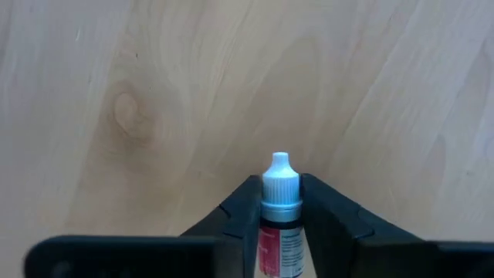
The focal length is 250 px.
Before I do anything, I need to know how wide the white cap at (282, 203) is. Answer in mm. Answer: approximately 14 millimetres
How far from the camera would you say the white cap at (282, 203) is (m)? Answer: approximately 0.092 metres
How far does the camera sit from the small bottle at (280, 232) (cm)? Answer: approximately 9.3 centimetres
